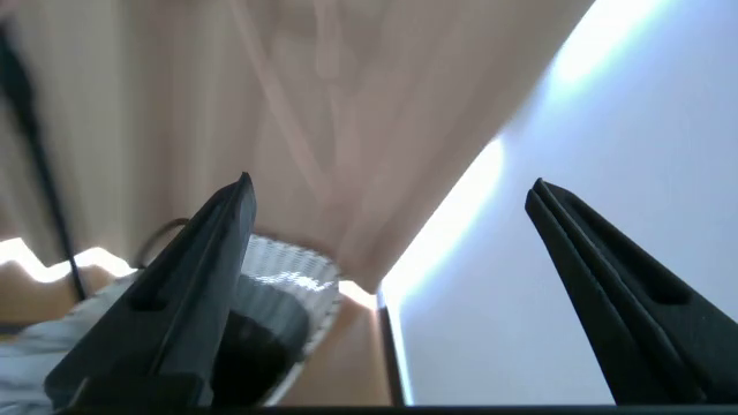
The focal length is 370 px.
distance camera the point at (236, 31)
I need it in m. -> The camera is 0.623 meters from the point at (236, 31).
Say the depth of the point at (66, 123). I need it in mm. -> The point at (66, 123) sits about 672 millimeters away.
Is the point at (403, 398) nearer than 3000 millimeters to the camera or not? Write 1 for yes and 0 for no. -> 1
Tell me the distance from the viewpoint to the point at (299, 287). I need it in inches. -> 32.3 inches from the camera.
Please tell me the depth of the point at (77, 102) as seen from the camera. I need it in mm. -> I'd estimate 649 millimeters.
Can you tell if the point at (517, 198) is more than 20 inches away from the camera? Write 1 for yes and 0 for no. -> 1
